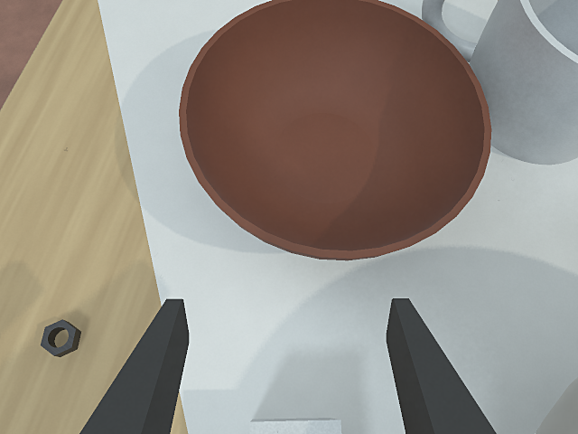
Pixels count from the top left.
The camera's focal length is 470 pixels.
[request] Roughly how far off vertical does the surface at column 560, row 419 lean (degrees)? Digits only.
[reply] 7
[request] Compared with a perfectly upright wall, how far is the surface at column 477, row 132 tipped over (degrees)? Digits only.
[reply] 12
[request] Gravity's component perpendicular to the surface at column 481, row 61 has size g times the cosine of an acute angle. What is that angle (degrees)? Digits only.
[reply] 86
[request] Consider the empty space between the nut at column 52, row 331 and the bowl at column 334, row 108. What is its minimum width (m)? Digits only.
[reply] 0.080
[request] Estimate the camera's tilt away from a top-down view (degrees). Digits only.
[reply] 22
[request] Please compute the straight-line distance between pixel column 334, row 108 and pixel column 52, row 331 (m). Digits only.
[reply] 0.169
